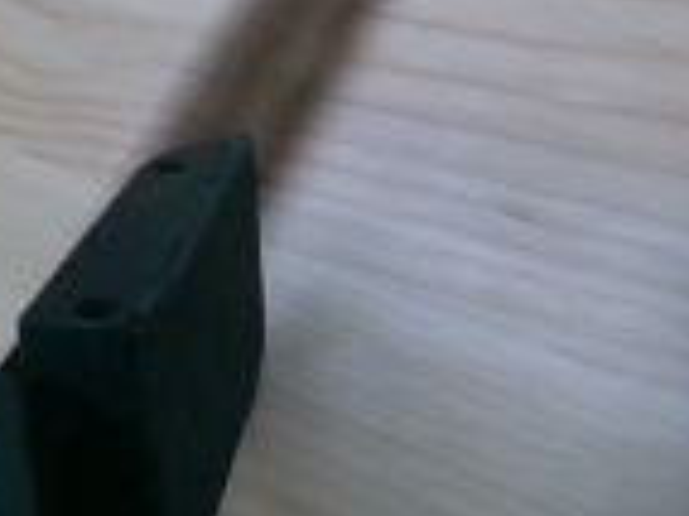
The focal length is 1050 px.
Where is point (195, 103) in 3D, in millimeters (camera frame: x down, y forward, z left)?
(-19, 127, 18)

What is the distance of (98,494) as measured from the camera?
2.80 inches

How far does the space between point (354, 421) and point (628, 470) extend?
0.028 meters

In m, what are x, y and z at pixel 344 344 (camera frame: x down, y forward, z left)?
(0.009, 0.112, 0.000)

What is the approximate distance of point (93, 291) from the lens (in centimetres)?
7.0

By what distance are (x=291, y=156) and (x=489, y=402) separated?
37 millimetres

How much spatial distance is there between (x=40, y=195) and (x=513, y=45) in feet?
0.192

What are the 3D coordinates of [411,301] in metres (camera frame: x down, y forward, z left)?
(0.005, 0.113, -0.008)

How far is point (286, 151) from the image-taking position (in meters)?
0.123

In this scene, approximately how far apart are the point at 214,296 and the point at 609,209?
5.3 cm

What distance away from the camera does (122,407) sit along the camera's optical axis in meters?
0.068

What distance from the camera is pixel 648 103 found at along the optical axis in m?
0.121

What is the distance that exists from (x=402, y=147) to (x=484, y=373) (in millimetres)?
29

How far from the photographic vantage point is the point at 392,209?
0.118m

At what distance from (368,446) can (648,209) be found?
4.0 centimetres

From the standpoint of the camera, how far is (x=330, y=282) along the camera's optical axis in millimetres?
115

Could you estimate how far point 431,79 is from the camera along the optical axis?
0.125 meters

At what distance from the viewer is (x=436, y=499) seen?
104 mm
